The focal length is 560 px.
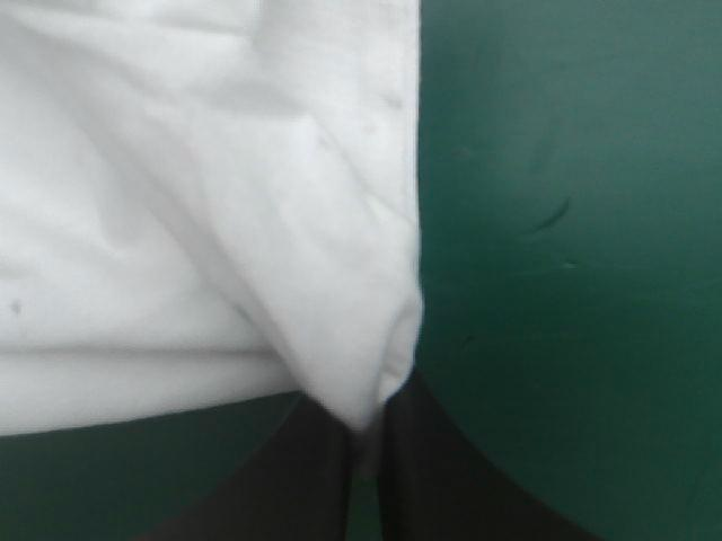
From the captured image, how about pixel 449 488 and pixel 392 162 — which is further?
pixel 392 162

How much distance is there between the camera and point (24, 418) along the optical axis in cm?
12.8

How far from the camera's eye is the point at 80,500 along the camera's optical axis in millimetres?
144

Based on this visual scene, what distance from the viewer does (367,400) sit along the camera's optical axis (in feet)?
0.344

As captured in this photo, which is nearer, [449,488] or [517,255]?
[449,488]

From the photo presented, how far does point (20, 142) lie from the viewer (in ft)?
0.352

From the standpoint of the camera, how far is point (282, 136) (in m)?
0.103

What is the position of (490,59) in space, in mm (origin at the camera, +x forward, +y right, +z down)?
(100, 23, -33)

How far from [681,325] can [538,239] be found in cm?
3.4

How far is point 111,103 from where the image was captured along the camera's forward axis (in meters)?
0.103

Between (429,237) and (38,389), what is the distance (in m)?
0.093

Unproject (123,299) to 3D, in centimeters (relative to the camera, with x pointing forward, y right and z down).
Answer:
(11.6, -4.9, 1.1)

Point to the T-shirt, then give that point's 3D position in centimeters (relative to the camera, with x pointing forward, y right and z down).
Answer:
(204, 203), at (10.6, -2.9, -0.8)

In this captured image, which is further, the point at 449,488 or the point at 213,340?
the point at 213,340

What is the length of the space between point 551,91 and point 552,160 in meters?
0.013

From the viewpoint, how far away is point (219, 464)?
0.137m

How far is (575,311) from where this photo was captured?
0.115 metres

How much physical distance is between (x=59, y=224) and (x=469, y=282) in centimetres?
8.4
